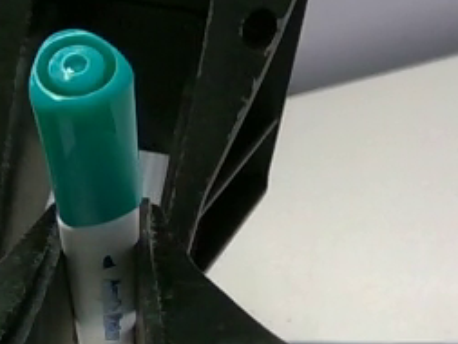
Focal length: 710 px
Query: How much jaw opening does the teal cap require?
Result: 1.3 centimeters
Query: What's the z-distance of the teal cap from the camera?
Result: 8.9 centimeters
